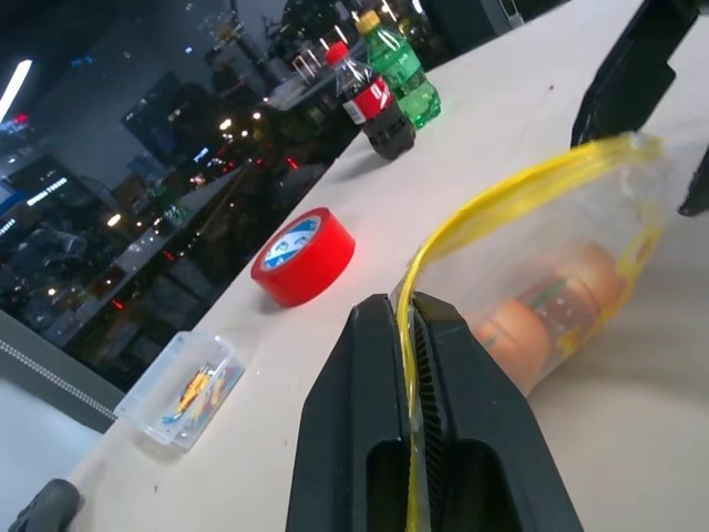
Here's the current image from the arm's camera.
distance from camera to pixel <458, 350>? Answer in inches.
2.9 in
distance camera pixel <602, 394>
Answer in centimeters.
19.0 cm
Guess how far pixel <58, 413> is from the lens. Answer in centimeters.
65.9 cm
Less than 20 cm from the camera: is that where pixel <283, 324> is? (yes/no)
no
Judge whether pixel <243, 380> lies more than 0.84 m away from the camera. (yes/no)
no
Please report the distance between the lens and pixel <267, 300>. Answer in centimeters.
49.9 cm
